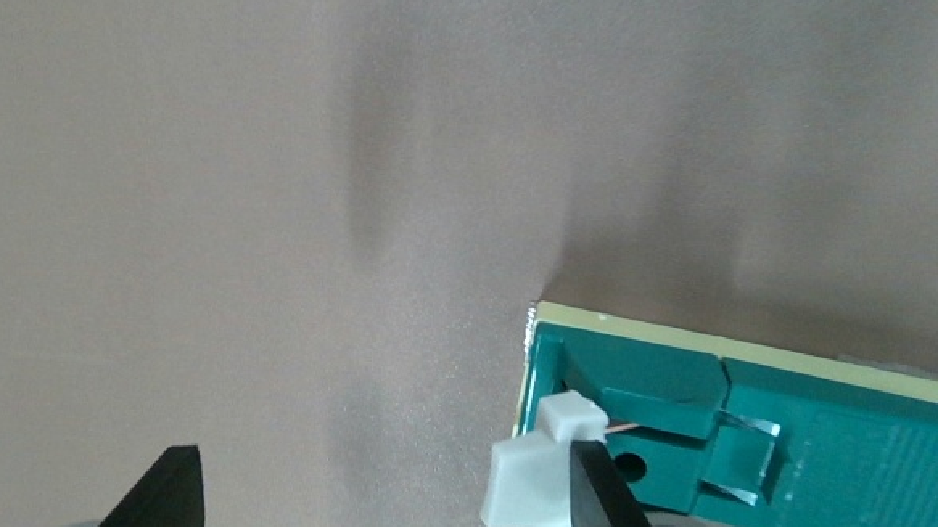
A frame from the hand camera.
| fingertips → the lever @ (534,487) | 0.04 m |
